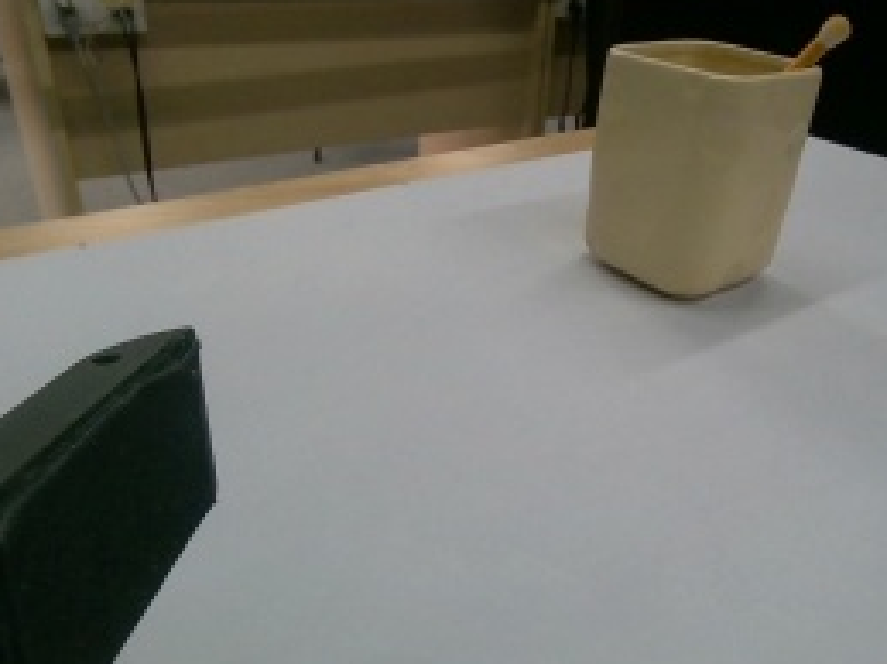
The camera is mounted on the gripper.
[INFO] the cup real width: 10.0 centimeters.
